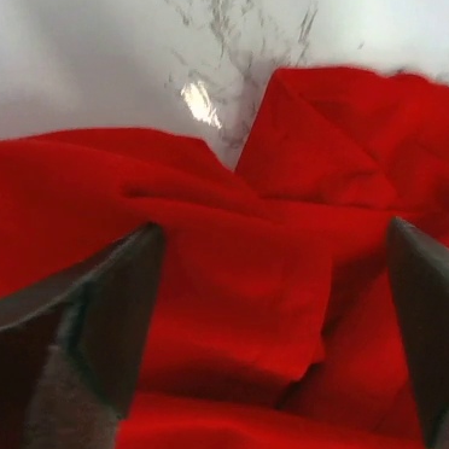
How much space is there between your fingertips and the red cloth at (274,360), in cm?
The distance from the fingertips to the red cloth at (274,360) is 4.4 cm.
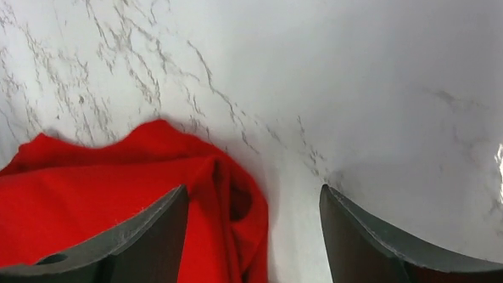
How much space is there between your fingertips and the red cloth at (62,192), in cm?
The distance from the fingertips to the red cloth at (62,192) is 13.9 cm.
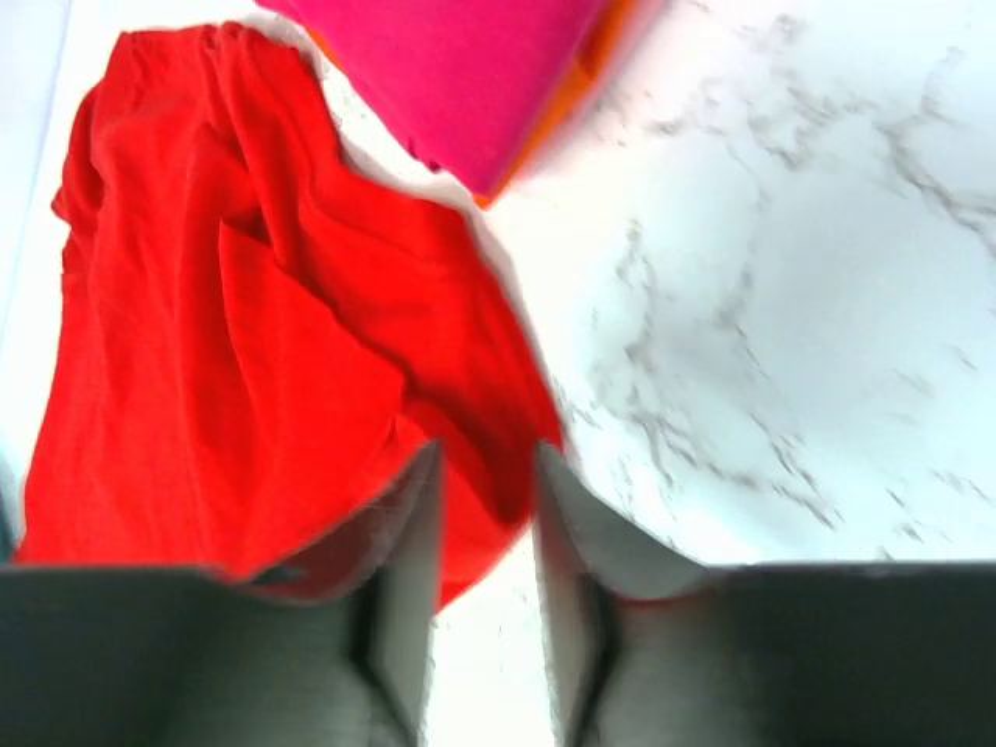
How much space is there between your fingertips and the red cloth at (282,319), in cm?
The distance from the fingertips to the red cloth at (282,319) is 14.2 cm.
